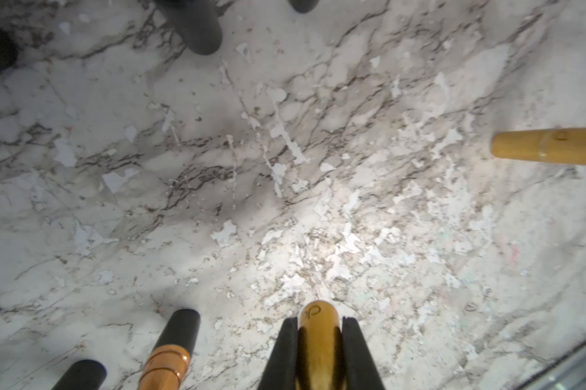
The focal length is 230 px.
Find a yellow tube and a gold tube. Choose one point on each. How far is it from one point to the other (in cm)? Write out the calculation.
Yellow tube: pixel (569, 146), depth ≈ 12.9 cm
Gold tube: pixel (166, 367), depth ≈ 10.9 cm
Offset in the image plane ≈ 23.3 cm
Depth offset = 12.9 - 10.9 = 2.0 cm
Distance = √(offset in the image plane² + depth offset²) = √(23.3² + 2.0²) = 23.4 cm
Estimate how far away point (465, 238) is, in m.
0.184
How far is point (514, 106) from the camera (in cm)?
16.9
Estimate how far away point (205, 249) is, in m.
0.140
